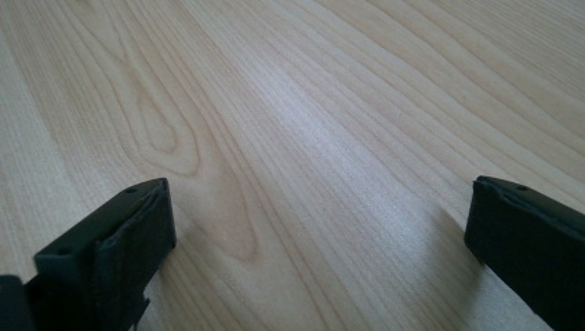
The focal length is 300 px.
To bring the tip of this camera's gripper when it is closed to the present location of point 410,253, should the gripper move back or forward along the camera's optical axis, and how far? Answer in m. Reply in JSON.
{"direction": "back", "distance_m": 0.019}

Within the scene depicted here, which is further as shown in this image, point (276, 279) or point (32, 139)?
point (32, 139)

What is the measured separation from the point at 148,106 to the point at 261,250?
74mm

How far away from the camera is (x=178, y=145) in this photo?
111 mm

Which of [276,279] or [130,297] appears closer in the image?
[130,297]

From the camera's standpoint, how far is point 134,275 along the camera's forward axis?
0.063m

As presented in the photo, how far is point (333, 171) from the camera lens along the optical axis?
4.18 inches

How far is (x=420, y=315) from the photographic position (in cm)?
8.5

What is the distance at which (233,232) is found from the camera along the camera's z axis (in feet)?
0.316

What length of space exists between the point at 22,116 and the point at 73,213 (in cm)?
5.2

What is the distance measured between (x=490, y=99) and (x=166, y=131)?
0.130 m

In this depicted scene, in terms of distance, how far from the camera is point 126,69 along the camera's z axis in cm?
12.9

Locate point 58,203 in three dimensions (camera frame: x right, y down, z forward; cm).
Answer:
(-7.9, 1.3, 10.1)

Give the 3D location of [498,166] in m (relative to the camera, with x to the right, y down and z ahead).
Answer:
(0.075, 0.000, 0.107)

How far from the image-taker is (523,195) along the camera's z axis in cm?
7.0

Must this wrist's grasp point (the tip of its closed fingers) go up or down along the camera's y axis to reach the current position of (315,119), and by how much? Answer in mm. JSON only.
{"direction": "up", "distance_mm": 24}

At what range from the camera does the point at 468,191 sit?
103 mm

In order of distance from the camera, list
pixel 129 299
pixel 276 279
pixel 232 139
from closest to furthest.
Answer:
pixel 129 299
pixel 276 279
pixel 232 139

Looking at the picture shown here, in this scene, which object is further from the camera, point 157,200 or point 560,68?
point 560,68

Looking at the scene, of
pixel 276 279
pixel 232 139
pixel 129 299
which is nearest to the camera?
pixel 129 299

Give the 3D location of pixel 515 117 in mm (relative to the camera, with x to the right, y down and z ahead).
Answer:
(88, -19, 117)

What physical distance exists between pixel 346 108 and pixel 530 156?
69mm

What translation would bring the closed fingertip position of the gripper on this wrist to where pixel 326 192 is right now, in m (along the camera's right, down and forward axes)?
(0.003, 0.003, -0.010)

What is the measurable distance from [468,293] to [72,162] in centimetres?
13.9

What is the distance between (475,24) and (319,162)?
0.108m

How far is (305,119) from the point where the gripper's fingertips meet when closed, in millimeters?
25

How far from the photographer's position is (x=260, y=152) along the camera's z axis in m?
0.110
